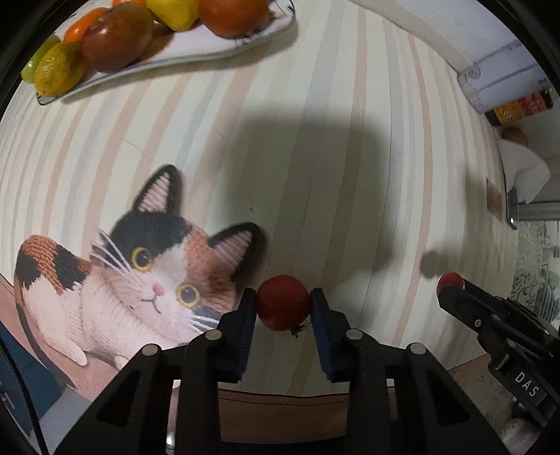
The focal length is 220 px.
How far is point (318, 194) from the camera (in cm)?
13.9
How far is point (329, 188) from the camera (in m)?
0.14
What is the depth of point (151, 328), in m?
0.12
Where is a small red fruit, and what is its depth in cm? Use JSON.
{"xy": [281, 302], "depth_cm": 10.4}
